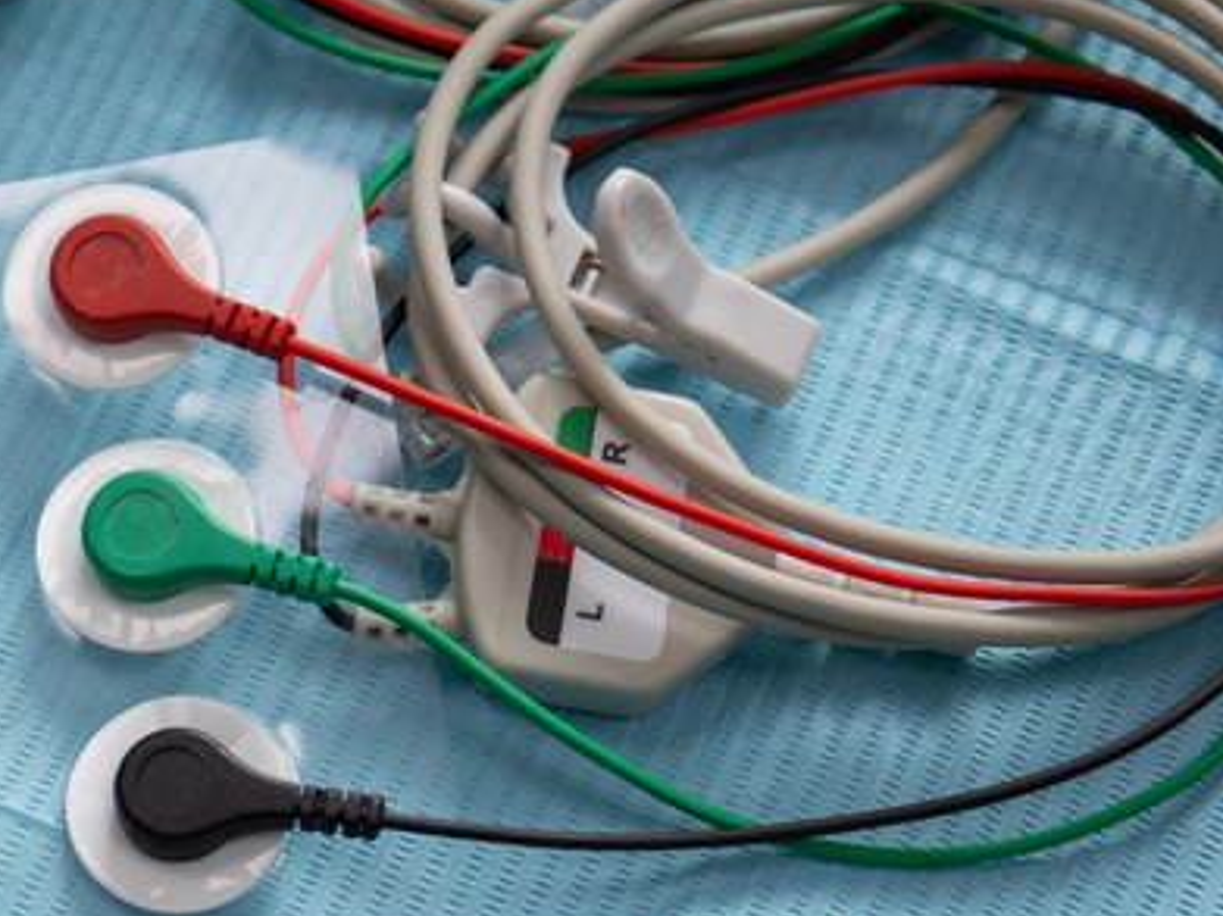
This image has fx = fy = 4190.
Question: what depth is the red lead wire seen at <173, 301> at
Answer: 49.2 centimetres.

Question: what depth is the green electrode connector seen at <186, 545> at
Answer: 48.5 centimetres.

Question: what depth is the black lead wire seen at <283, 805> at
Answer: 47.6 centimetres.

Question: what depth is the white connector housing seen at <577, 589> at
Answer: 48.7 centimetres.

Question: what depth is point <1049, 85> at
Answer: 51.3 centimetres.

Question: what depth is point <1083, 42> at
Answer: 52.4 centimetres.

